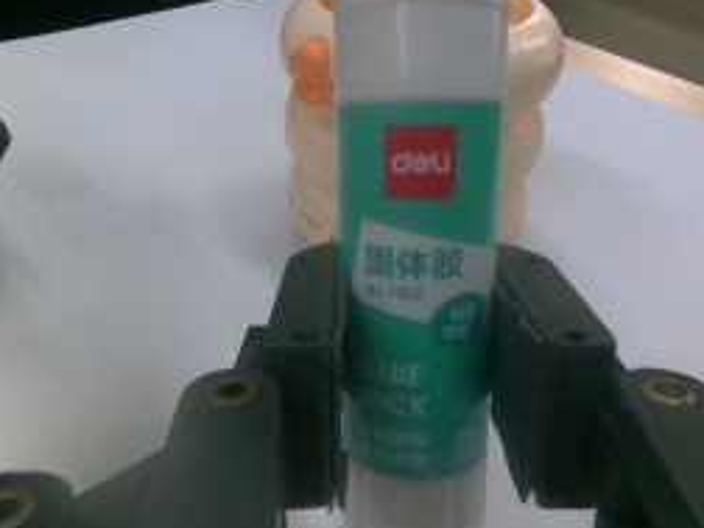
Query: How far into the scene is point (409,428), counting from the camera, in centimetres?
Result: ~9.2 cm.
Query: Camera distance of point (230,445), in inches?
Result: ~2.4 in.
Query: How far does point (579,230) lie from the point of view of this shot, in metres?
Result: ~0.272 m.
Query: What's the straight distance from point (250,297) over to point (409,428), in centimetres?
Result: ~15.3 cm.
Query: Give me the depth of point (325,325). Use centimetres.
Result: ~7.7 cm.
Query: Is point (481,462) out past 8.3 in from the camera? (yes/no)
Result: No.
